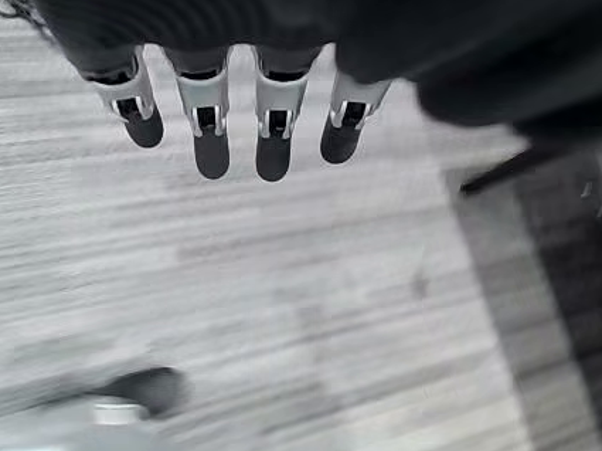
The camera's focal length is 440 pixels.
Let me know the depth of the spot at [217, 128].
Answer: Roughly 18 centimeters.
If you measured from the camera, would the spot at [551, 99] or the spot at [265, 216] be closer?
Answer: The closer one is the spot at [551, 99].
In terms of distance to the camera, which is greater: the spot at [36, 131] or the spot at [428, 243]?
Answer: The spot at [428, 243] is deeper.
From the viewpoint of this shot, is the spot at [108, 56] under 6 centimeters away? Write 1 for yes and 0 for no.
Answer: 0
